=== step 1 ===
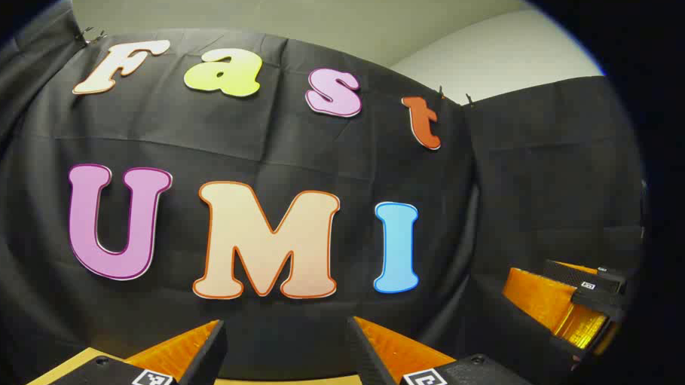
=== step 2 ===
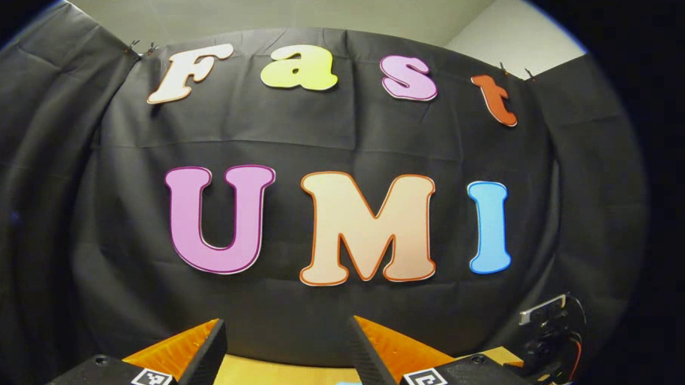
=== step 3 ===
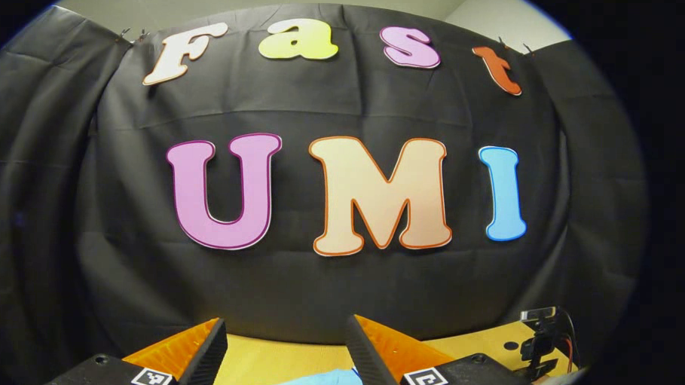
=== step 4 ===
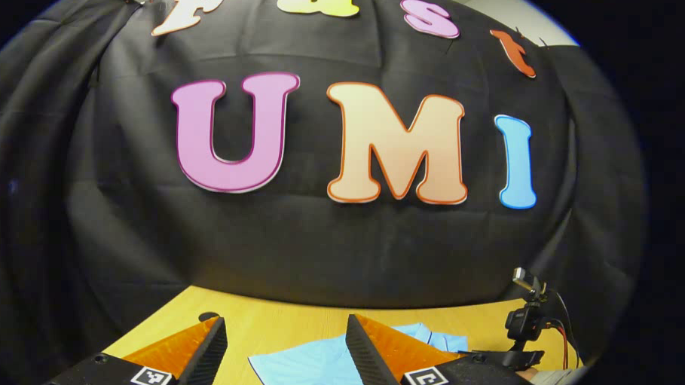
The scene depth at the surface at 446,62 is 53.3 cm.
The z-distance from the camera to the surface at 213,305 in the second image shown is 48.2 cm.
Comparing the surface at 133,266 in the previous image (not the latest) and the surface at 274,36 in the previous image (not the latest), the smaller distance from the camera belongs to the surface at 133,266 in the previous image (not the latest).
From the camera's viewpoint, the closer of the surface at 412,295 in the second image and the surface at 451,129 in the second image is the surface at 412,295 in the second image.
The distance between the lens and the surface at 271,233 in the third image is 51.2 cm.
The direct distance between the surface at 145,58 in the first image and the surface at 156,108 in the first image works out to 30.8 cm.
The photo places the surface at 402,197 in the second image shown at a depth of 57.8 cm.
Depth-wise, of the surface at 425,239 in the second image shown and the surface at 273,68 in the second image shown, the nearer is the surface at 425,239 in the second image shown.
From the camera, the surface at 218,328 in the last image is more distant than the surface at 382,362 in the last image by 2.3 cm.
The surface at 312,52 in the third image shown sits 60.3 cm from the camera.
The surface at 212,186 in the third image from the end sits 53.6 cm from the camera.
